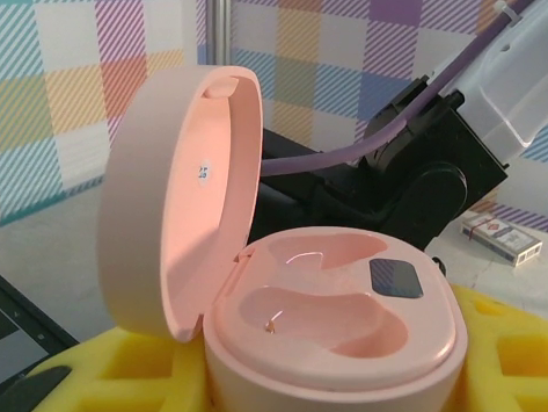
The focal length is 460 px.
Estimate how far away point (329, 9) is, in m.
0.790
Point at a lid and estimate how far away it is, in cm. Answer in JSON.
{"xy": [209, 141], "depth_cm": 9.2}
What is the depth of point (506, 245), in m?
0.583
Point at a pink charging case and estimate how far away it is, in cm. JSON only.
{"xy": [324, 323], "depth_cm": 7.0}
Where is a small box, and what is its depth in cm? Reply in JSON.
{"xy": [497, 236], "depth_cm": 60.2}
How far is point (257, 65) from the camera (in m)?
0.885
